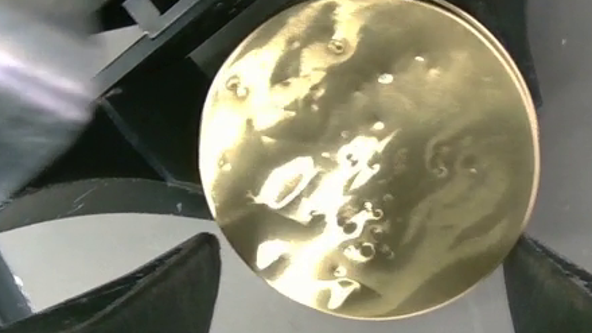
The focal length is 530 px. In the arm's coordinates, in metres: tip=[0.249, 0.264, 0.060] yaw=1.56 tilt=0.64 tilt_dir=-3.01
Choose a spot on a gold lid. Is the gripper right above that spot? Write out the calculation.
Gold lid: at (370, 151)
Where the gripper would land: (362, 244)
Error right in the image ≈ 0.004 m
Error up in the image ≈ 0.031 m
Image right, in the arm's axes = (cos(yaw), sin(yaw)) = (cos(1.56), sin(1.56)) = (0.011, 1.000)
Image up, in the arm's axes = (-sin(yaw), cos(yaw)) = (-1.000, 0.011)
Move = error right × image right + error up × image up = 0.004 × (0.011, 1.000) + 0.031 × (-1.000, 0.011) = (-0.031, 0.004) m
Target = tip + move = (0.249, 0.264) + (-0.031, 0.004) = (0.218, 0.268) m
Length of the move = √((-0.031)² + 0.004²) = 0.031 m
Lined up (within 0.02 m)? 0.031 ≥ 0.02, so no
